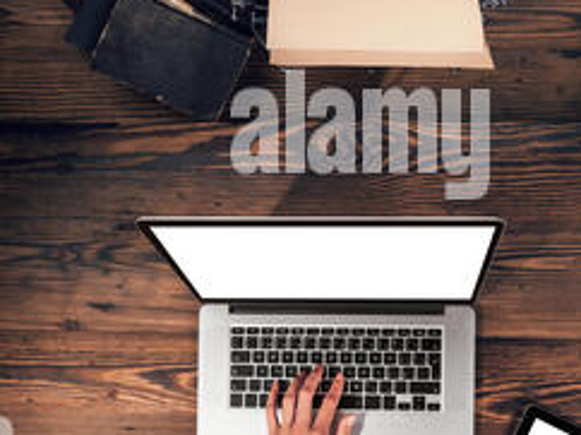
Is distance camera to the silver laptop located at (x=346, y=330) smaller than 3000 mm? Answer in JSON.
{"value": true}
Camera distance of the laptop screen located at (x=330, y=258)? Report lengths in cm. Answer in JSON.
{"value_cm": 122.0}
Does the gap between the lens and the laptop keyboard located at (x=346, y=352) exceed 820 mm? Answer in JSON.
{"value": true}
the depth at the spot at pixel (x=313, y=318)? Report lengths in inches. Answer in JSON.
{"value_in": 53.6}
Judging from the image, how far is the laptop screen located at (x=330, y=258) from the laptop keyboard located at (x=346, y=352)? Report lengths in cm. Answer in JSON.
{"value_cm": 18.8}
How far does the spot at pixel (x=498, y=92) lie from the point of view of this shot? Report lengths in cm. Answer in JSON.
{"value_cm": 144.6}
